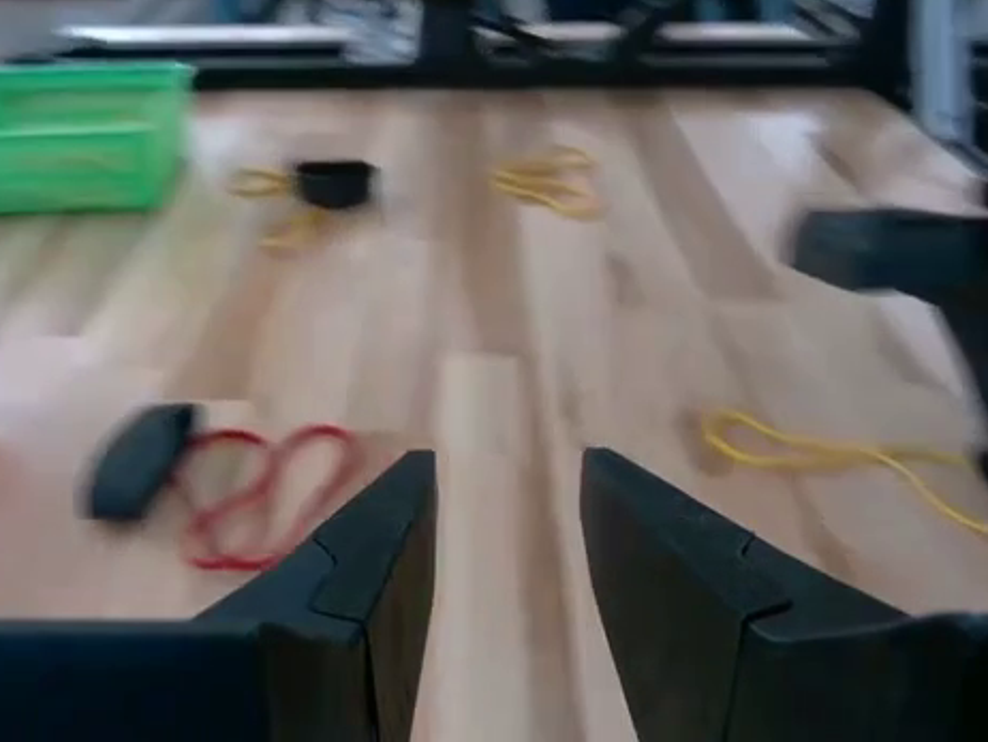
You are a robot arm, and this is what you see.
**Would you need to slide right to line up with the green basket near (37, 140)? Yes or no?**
No.

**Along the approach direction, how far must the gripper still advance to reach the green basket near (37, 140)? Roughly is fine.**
Approx. 0.31 meters.

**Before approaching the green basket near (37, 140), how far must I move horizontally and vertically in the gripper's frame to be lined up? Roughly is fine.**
Left 0.25 meters / up 0.04 meters.

